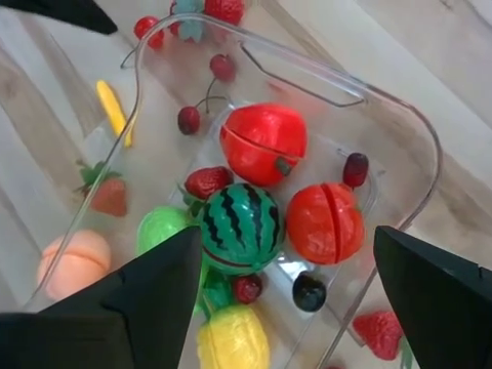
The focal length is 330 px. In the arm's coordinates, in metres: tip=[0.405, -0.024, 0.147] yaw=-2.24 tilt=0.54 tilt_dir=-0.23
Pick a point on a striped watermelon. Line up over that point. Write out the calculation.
Striped watermelon: at (240, 228)
Spot straight below the gripper: (322, 233)
Offset right in the picture ≈ -0.049 m
Offset up in the picture ≈ 0.003 m
Picture right, in the arm's axes = (cos(yaw), sin(yaw)) = (cos(-2.24), sin(-2.24)) = (-0.620, -0.784)
Picture up, in the arm's axes = (-sin(yaw), cos(yaw)) = (0.784, -0.620)
Move = offset right * picture right + offset up * picture up = -0.049 * (-0.620, -0.784) + 0.003 * (0.784, -0.620) = (0.033, 0.037) m
Goal = tip + move = (0.405, -0.024) + (0.033, 0.037) = (0.438, 0.013) m
Length of the move = sqrt(0.033^2 + 0.037^2) = 0.050 m
Already lined up (within 0.02 m)? 0.050 >= 0.02, so no
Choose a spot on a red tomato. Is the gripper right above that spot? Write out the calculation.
Red tomato: at (326, 222)
Spot straight below the gripper: (322, 233)
Offset right in the picture ≈ 0.002 m
Offset up in the picture ≈ 0.007 m
Picture right, in the arm's axes = (cos(yaw), sin(yaw)) = (cos(-2.24), sin(-2.24)) = (-0.620, -0.784)
Picture up, in the arm's axes = (-sin(yaw), cos(yaw)) = (0.784, -0.620)
Move = offset right * picture right + offset up * picture up = 0.002 * (-0.620, -0.784) + 0.007 * (0.784, -0.620) = (0.004, -0.006) m
Goal = tip + move = (0.405, -0.024) + (0.004, -0.006) = (0.409, -0.030) m
Length of the move = sqrt(0.004^2 + (-0.006)^2) = 0.007 m
Lined up (within 0.02 m)? 0.007 < 0.02, so yes
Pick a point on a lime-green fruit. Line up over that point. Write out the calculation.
Lime-green fruit: at (162, 230)
Spot straight below the gripper: (322, 233)
Offset right in the picture ≈ -0.110 m
Offset up in the picture ≈ 0.001 m
Picture right, in the arm's axes = (cos(yaw), sin(yaw)) = (cos(-2.24), sin(-2.24)) = (-0.620, -0.784)
Picture up, in the arm's axes = (-sin(yaw), cos(yaw)) = (0.784, -0.620)
Move = offset right * picture right + offset up * picture up = -0.110 * (-0.620, -0.784) + 0.001 * (0.784, -0.620) = (0.069, 0.086) m
Goal = tip + move = (0.405, -0.024) + (0.069, 0.086) = (0.474, 0.062) m
Length of the move = sqrt(0.069^2 + 0.086^2) = 0.110 m
Already lined up (within 0.02 m)? 0.110 >= 0.02, so no
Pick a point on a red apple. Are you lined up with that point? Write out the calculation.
Red apple: at (262, 144)
Spot straight below the gripper: (322, 233)
Offset right in the picture ≈ -0.037 m
Offset up in the picture ≈ 0.057 m
Picture right, in the arm's axes = (cos(yaw), sin(yaw)) = (cos(-2.24), sin(-2.24)) = (-0.620, -0.784)
Picture up, in the arm's axes = (-sin(yaw), cos(yaw)) = (0.784, -0.620)
Move = offset right * picture right + offset up * picture up = -0.037 * (-0.620, -0.784) + 0.057 * (0.784, -0.620) = (0.068, -0.006) m
Goal = tip + move = (0.405, -0.024) + (0.068, -0.006) = (0.473, -0.030) m
Length of the move = sqrt(0.068^2 + (-0.006)^2) = 0.068 m
Lined up (within 0.02 m)? 0.068 >= 0.02, so no
